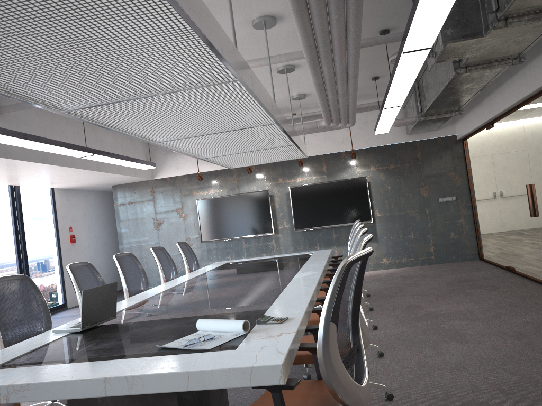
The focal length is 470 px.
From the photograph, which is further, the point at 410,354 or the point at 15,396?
the point at 410,354

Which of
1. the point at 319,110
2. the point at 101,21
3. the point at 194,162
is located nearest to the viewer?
the point at 101,21

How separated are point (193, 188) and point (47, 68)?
7.82 metres

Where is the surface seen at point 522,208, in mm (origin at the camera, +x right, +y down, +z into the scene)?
(3588, 72, 6692)

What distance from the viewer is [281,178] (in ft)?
32.8

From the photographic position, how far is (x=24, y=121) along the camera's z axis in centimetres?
645

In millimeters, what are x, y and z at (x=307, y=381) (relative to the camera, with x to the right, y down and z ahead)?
(196, 954, 2506)

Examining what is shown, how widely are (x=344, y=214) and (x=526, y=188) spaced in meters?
3.79

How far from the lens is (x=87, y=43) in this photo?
228 cm

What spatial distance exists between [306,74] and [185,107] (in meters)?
3.47

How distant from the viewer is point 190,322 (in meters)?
3.06

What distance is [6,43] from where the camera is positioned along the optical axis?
85.2 inches

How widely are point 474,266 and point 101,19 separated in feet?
26.9

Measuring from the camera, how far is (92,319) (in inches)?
130

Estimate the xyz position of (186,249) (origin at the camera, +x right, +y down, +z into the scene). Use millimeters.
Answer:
(-1329, 733, 7341)

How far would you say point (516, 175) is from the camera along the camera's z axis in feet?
22.1

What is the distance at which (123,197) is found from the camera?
10.6 meters

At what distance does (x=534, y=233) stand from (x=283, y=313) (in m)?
4.90

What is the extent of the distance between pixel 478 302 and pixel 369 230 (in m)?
3.99

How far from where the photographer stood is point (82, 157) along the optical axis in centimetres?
611

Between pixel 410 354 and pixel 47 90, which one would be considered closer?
pixel 47 90

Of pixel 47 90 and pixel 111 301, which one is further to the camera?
pixel 111 301

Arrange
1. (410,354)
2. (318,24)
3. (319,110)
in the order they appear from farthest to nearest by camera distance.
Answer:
1. (319,110)
2. (410,354)
3. (318,24)
